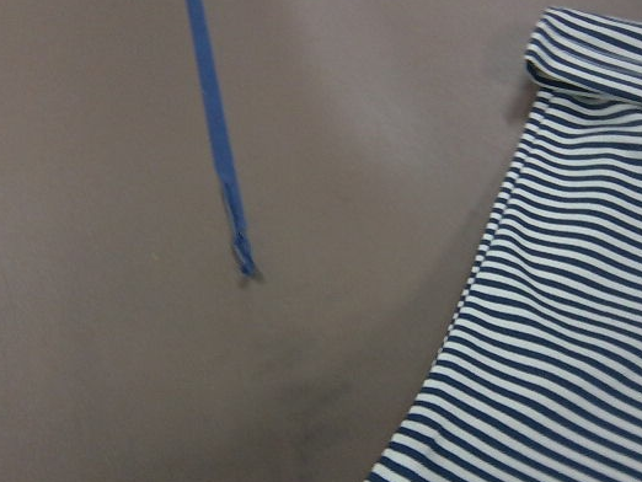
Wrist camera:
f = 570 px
Question: camera to the point at (379, 101) distance pls
(in mm) Tell me briefly.
Answer: Roughly 292 millimetres from the viewpoint.

Question: camera to the point at (356, 283) distance pls
(in mm) Tell me briefly.
Answer: Roughly 251 millimetres from the viewpoint.

Question: camera to the point at (546, 41) distance pls
(in mm) Tell me briefly.
Answer: Roughly 288 millimetres from the viewpoint.

Question: camera to the point at (67, 48) distance pls
(in mm) Tell me briefly.
Answer: Roughly 337 millimetres from the viewpoint.

Question: camera to the point at (565, 94) distance pls
(in mm) Tell me briefly.
Answer: Roughly 278 millimetres from the viewpoint.

Question: camera to the point at (143, 7) distance pls
(in mm) Tell me briefly.
Answer: Roughly 343 millimetres from the viewpoint.

Question: Estimate the camera's range to the point at (437, 448). (in mm) Tell me briefly.
Answer: The camera is 209 millimetres from the point at (437, 448).

Question: How much distance lies between the point at (143, 7) and the point at (379, 101), point to point? (in mm) Tell me briefly.
Answer: Roughly 162 millimetres in a straight line.

